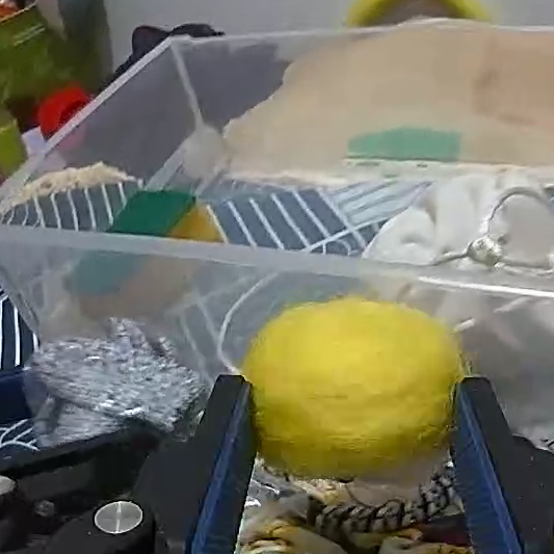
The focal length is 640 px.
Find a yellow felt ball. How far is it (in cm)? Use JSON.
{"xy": [355, 385], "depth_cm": 11.0}
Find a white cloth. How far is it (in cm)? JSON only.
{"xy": [470, 229], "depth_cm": 19.8}
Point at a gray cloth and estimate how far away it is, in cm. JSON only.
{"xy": [116, 374], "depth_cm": 18.4}
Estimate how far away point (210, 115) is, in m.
0.347
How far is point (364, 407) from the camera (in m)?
0.109
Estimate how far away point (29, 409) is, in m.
0.187
